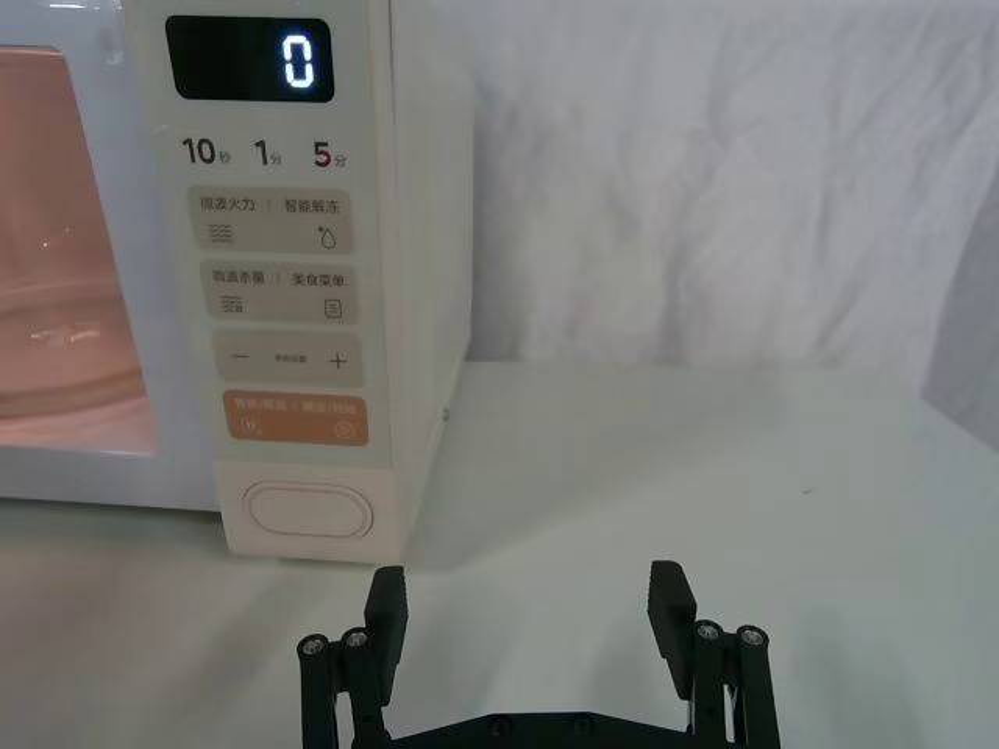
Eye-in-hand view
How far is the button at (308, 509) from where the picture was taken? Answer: 26.8 cm
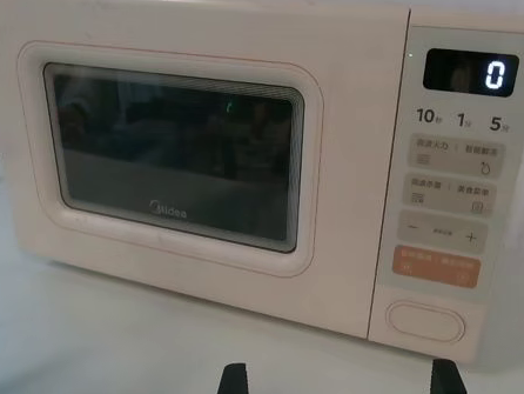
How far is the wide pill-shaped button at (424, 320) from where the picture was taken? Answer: 34.0 cm
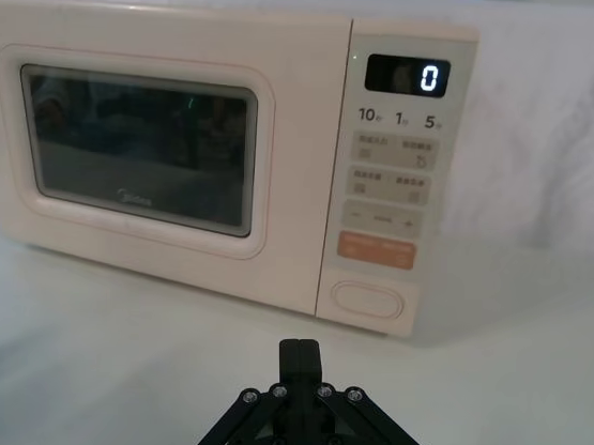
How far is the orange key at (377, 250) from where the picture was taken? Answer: 32.5 cm
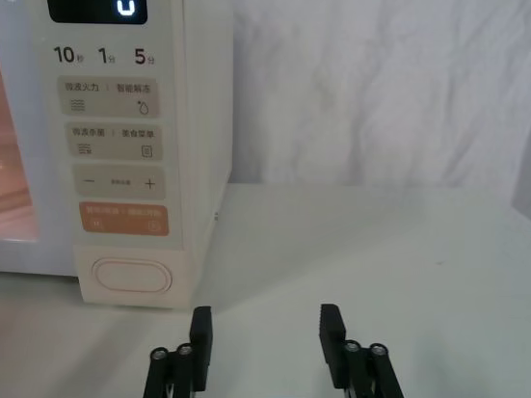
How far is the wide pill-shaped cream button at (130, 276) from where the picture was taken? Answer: 26.9 cm
